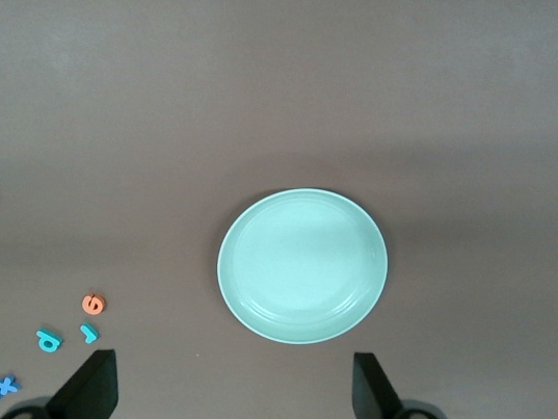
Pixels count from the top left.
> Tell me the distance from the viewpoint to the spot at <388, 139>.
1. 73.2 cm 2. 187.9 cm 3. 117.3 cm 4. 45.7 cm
4. 45.7 cm
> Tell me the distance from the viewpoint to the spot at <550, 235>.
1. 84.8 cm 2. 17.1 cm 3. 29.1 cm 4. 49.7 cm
4. 49.7 cm
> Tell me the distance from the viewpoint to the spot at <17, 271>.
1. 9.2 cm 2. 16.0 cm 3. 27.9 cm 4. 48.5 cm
4. 48.5 cm
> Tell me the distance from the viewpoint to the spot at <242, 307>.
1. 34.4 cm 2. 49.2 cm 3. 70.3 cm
2. 49.2 cm
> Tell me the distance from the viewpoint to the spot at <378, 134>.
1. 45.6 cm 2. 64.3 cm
1. 45.6 cm
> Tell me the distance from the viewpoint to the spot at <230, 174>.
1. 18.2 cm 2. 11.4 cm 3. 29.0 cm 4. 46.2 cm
4. 46.2 cm
